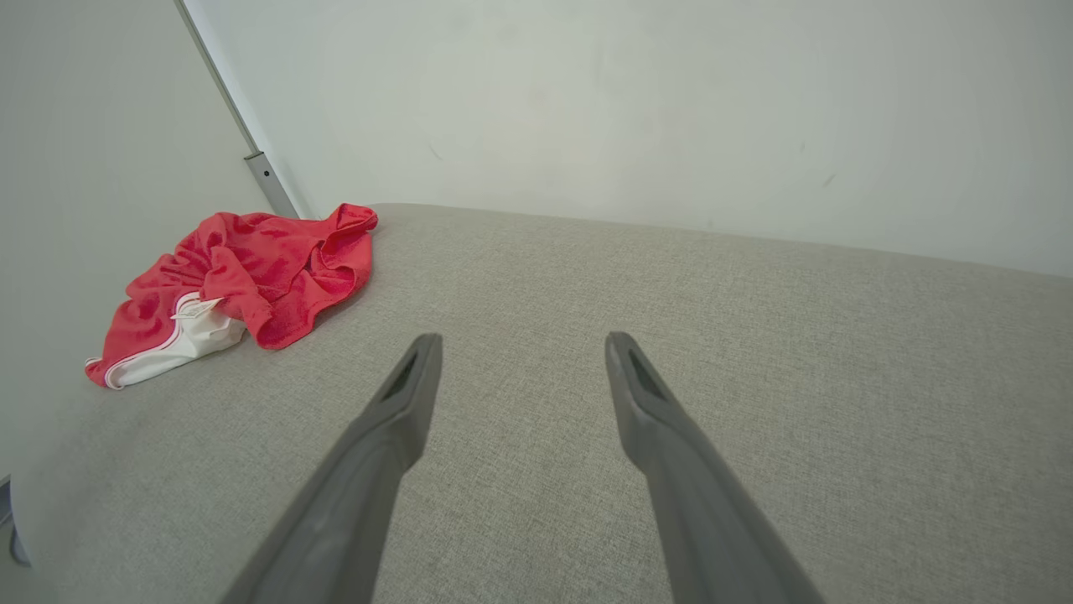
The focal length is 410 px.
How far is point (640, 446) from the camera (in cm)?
8.1
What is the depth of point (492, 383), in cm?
24.7
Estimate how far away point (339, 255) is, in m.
0.425
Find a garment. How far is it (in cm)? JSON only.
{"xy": [243, 278], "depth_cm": 34.2}
